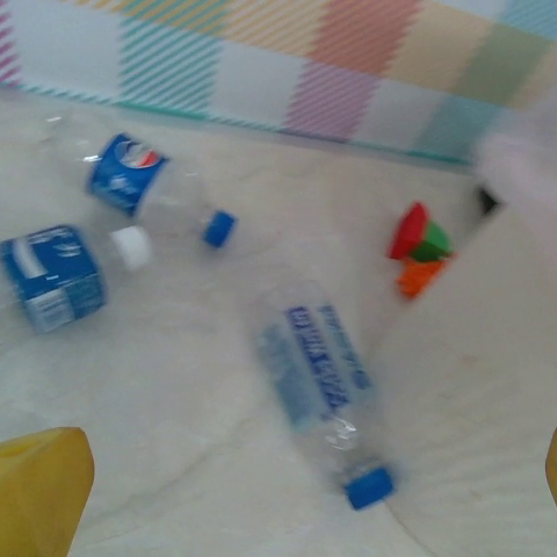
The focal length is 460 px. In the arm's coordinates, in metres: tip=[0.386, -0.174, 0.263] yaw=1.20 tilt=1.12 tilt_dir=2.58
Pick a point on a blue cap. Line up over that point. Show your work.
Blue cap: pixel (371, 487)
Going straight down, the gripper lands at: (170, 555)
Gap right in the picture: about 0.117 m
Gap up in the picture: about 0.039 m
Picture right, in the arm's axes = (cos(yaw), sin(yaw)) = (cos(1.20), sin(1.20)) = (0.362, 0.932)
Picture up, in the arm's axes = (-sin(yaw), cos(yaw)) = (-0.932, 0.362)
Move = gap right * picture right + gap up * picture up = 0.117 * (0.362, 0.932) + 0.039 * (-0.932, 0.362) = (0.006, 0.123) m
New position = tip + move = (0.386, -0.174) + (0.006, 0.123) = (0.392, -0.051) m
Length of the move = sqrt(0.006^2 + 0.123^2) = 0.123 m
Lined up to begin with (within 0.02 m)? 0.123 >= 0.02, so no
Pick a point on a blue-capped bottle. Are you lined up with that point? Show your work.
Blue-capped bottle: pixel (157, 190)
Going straight down, the gripper lands at: (170, 555)
Gap right in the picture: about -0.059 m
Gap up in the picture: about 0.231 m
Picture right, in the arm's axes = (cos(yaw), sin(yaw)) = (cos(1.20), sin(1.20)) = (0.362, 0.932)
Picture up, in the arm's axes = (-sin(yaw), cos(yaw)) = (-0.932, 0.362)
Move = gap right * picture right + gap up * picture up = -0.059 * (0.362, 0.932) + 0.231 * (-0.932, 0.362) = (-0.237, 0.029) m
New position = tip + move = (0.386, -0.174) + (-0.237, 0.029) = (0.149, -0.145) m
Length of the move = sqrt((-0.237)^2 + 0.029^2) = 0.239 m
Lined up (within 0.02 m)? 0.239 >= 0.02, so no
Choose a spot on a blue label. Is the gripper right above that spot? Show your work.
Blue label: pixel (129, 165)
Going straight down, the gripper lands at: (170, 555)
Gap right in the picture: about -0.082 m
Gap up in the picture: about 0.245 m
Picture right, in the arm's axes = (cos(yaw), sin(yaw)) = (cos(1.20), sin(1.20)) = (0.362, 0.932)
Picture up, in the arm's axes = (-sin(yaw), cos(yaw)) = (-0.932, 0.362)
Move = gap right * picture right + gap up * picture up = -0.082 * (0.362, 0.932) + 0.245 * (-0.932, 0.362) = (-0.258, 0.012) m
New position = tip + move = (0.386, -0.174) + (-0.258, 0.012) = (0.128, -0.162) m
Length of the move = sqrt((-0.258)^2 + 0.012^2) = 0.258 m
Lined up (within 0.02 m)? 0.258 >= 0.02, so no
